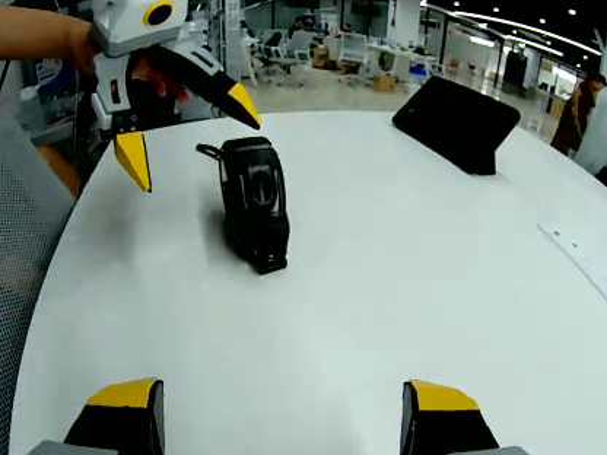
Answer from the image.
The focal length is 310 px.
[request] Quick one: the spot at pixel (349, 158) nearer the lens than the spot at pixel (89, 258)? Return a boolean.
[reply] False
[request] Pick the farther one: the spot at pixel (159, 328) or the spot at pixel (231, 258).
[reply] spot at pixel (231, 258)
[request] From where the camera sits, does the spot at pixel (530, 114) lie nearer than the spot at pixel (368, 384)? Return a boolean.
[reply] False
